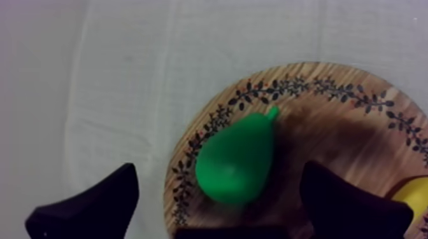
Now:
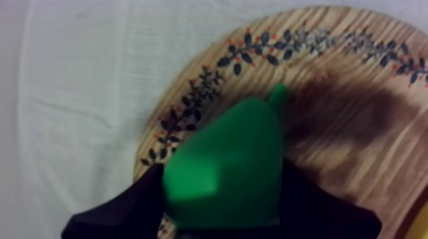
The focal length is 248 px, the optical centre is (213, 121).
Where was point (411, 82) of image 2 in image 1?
[366, 112]
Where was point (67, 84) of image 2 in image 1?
[114, 110]
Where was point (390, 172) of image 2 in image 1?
[354, 179]
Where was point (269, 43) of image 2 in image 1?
[263, 89]
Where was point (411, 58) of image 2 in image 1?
[365, 95]
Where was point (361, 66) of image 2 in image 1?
[327, 103]
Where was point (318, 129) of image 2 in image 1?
[297, 148]
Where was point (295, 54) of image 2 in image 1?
[280, 96]
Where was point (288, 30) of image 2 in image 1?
[276, 80]
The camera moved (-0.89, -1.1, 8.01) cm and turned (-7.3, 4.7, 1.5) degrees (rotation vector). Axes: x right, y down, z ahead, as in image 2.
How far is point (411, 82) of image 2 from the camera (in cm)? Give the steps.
In image 1: (366, 112)
Lens distortion: too large to triangulate
Depth by eye ≈ 12.6 cm
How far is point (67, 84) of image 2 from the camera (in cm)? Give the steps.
In image 1: (114, 110)
Lens distortion: too large to triangulate
Depth by eye ≈ 22.9 cm
